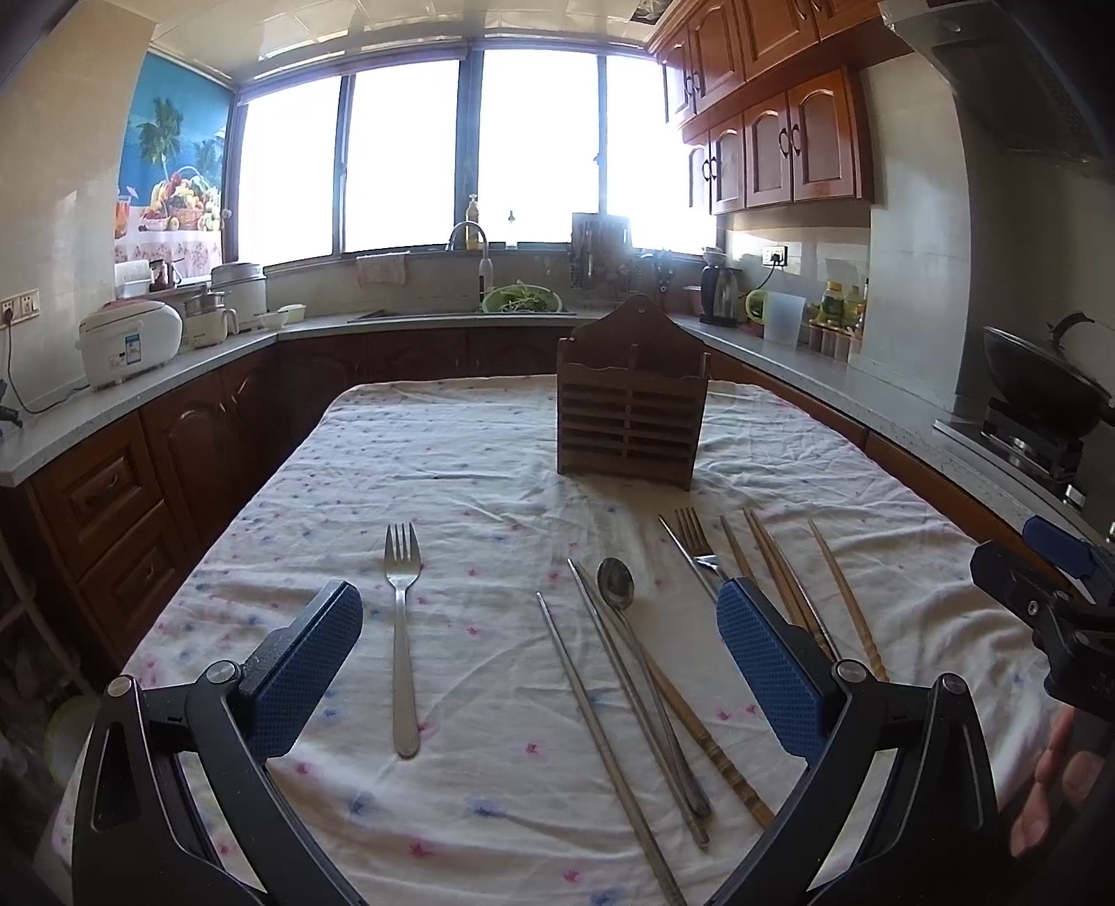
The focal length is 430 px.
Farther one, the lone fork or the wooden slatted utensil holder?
wooden slatted utensil holder
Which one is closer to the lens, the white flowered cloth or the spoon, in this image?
spoon
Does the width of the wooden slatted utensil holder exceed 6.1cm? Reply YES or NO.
YES
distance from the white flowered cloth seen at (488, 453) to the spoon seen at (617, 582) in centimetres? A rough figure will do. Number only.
26
